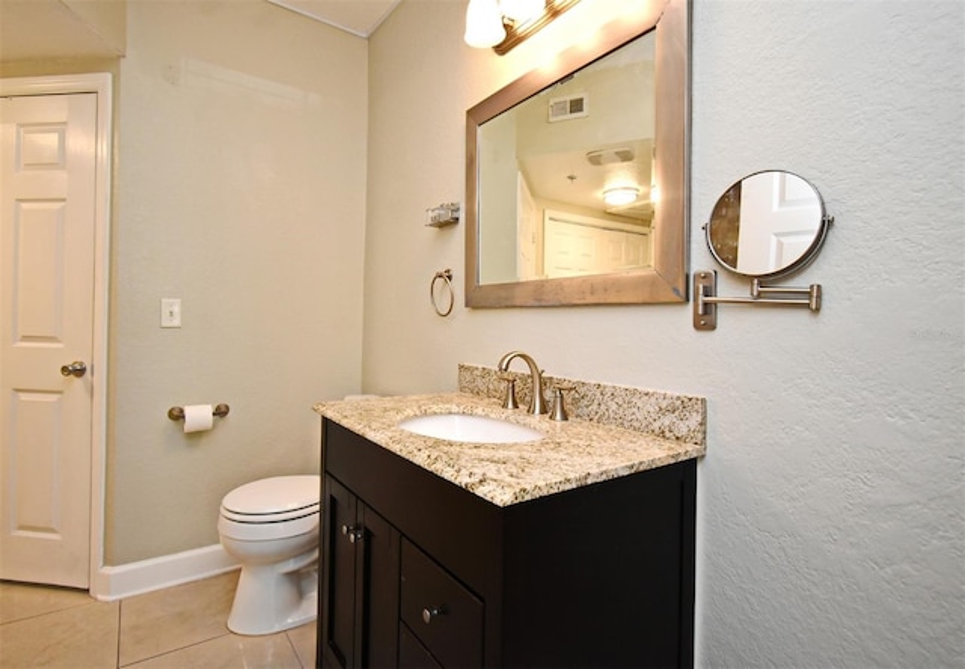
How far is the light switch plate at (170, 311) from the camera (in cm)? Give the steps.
Edge pixels: (170, 298), (170, 328)
Actual span ~ 12.5 cm
Apparent span = 328 - 298 = 30 px
Focal length ~ 480 px
Distance from the camera = focal length * actual span / apparent span = 480 * 12.5 / 30 = 200.0 cm
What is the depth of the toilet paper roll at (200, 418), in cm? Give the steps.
Edge pixels: (183, 418), (214, 418)
Actual span ~ 12.8 cm
Apparent span = 214 - 183 = 31 px
Distance from the camera = focal length * actual span / apparent span = 480 * 12.8 / 31 = 198.2 cm
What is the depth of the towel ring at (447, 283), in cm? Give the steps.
Edge pixels: (440, 270), (444, 317)
Actual span ~ 18.0 cm
Apparent span = sqrt((444 - 440)**2 + (317 - 270)**2) = 47 px
Distance from the camera = focal length * actual span / apparent span = 480 * 18.0 / 47 = 183.8 cm
